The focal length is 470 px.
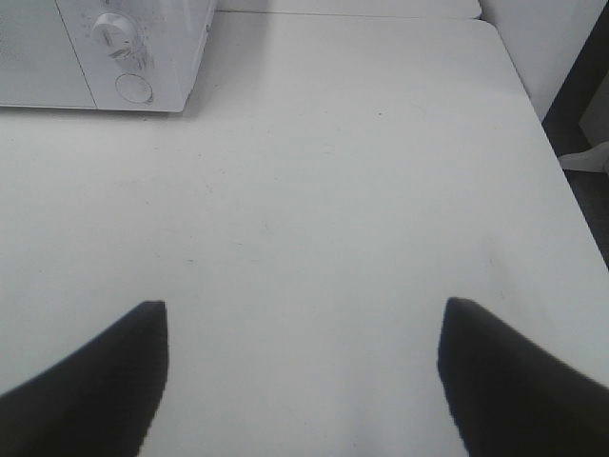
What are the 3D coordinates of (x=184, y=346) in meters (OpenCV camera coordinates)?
(-0.089, 0.101, 0.354)

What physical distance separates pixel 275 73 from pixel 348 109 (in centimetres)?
10.9

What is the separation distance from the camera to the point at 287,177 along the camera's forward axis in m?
0.470

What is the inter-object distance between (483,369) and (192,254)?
337mm

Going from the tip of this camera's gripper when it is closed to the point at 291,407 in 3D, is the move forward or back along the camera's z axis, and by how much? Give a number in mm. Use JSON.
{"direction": "forward", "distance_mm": 207}

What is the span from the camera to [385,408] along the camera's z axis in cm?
32.7

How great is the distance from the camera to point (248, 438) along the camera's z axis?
0.314m

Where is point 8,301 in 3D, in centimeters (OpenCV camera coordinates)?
(-23.2, 7.2, 37.7)

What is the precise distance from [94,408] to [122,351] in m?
0.013

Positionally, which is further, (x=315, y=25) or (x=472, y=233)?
(x=315, y=25)

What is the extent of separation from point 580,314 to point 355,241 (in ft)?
0.612

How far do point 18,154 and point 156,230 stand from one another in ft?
0.602

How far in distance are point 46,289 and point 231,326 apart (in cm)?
15.3

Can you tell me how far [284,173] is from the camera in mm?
474

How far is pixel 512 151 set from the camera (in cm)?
50.3

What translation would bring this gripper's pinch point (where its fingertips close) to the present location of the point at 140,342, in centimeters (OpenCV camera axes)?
(-3.4, -0.4, -2.1)

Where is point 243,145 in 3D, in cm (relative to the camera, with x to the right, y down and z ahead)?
(-6.5, -6.8, 50.1)

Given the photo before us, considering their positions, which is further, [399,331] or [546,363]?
[399,331]

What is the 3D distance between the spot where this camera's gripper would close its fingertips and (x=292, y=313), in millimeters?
257

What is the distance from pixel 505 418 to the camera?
8.9 centimetres

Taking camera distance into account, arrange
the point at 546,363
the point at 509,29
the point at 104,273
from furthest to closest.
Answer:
1. the point at 509,29
2. the point at 104,273
3. the point at 546,363

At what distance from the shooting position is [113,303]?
14.80 inches

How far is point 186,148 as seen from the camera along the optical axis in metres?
0.496

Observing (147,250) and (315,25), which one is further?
(315,25)

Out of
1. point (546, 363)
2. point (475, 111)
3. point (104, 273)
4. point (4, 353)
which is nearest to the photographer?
point (546, 363)

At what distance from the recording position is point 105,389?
0.276 feet

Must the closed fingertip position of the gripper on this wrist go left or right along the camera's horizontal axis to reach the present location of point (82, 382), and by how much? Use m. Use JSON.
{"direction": "left", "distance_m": 0.037}
